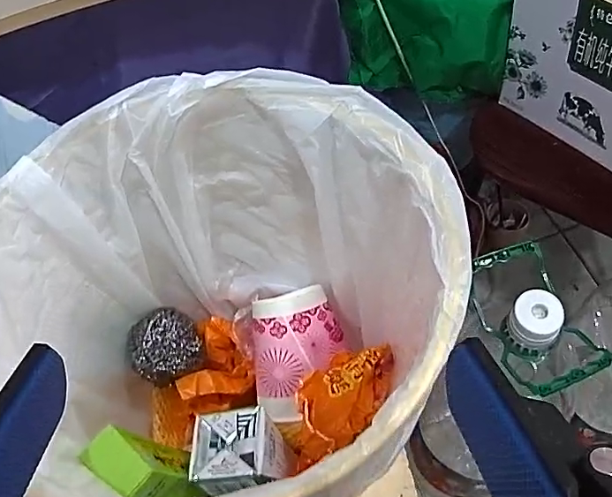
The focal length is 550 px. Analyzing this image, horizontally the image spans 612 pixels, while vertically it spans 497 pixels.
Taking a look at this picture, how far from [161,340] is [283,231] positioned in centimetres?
11.4

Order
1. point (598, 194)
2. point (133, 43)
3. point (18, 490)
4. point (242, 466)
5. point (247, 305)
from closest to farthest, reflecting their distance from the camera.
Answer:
1. point (18, 490)
2. point (242, 466)
3. point (247, 305)
4. point (133, 43)
5. point (598, 194)

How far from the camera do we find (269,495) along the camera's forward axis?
164 mm

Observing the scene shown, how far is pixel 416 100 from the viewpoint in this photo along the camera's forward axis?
73.4cm

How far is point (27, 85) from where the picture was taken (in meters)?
0.555

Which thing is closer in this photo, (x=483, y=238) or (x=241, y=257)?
(x=241, y=257)

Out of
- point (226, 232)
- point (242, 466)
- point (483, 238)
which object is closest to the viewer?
point (242, 466)

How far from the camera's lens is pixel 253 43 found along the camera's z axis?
0.627 meters

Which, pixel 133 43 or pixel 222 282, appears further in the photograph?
pixel 133 43

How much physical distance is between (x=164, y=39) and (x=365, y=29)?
249mm

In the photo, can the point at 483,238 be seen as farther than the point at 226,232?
Yes

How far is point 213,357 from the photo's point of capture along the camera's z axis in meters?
0.399

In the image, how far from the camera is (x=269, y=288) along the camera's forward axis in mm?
411

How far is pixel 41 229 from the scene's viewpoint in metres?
0.294

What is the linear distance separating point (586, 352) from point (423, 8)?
442mm

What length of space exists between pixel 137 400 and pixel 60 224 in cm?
16.4

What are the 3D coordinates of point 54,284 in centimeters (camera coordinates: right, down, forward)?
(-15.4, 2.4, 31.2)

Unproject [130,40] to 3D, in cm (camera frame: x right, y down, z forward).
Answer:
(-19.9, -23.7, 57.1)

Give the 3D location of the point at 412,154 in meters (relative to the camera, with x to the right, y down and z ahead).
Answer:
(0.052, -0.044, 0.258)

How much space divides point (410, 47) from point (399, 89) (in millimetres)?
71

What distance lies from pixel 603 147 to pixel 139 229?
0.571 meters

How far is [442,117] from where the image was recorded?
0.754m

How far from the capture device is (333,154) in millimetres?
297
